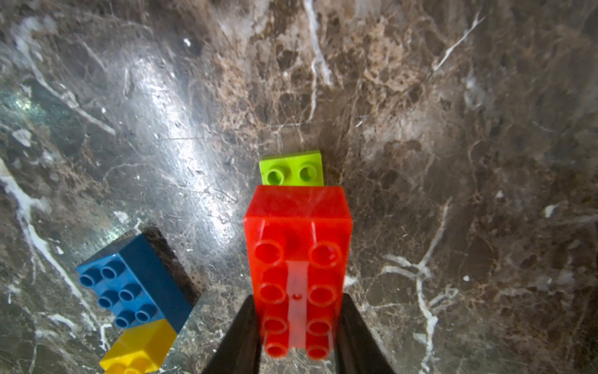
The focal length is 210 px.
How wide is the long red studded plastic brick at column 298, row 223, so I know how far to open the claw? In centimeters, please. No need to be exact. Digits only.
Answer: 3
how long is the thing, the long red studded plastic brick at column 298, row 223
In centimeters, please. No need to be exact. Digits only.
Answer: 6
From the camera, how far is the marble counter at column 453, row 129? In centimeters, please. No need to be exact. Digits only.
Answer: 11
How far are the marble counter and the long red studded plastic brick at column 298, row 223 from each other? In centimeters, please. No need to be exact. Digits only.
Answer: 10
